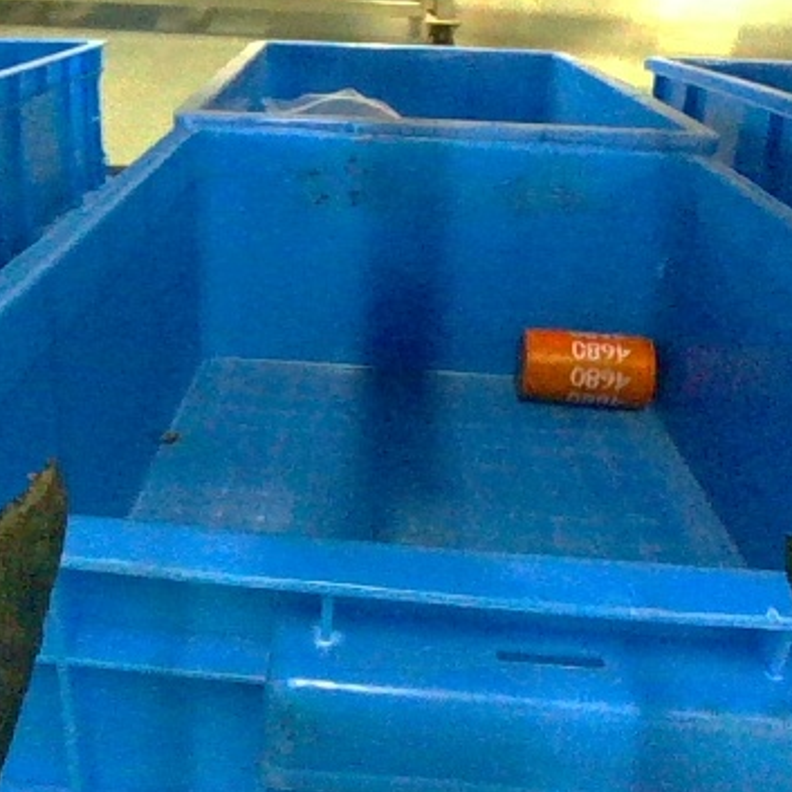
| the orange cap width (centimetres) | 4.4 |
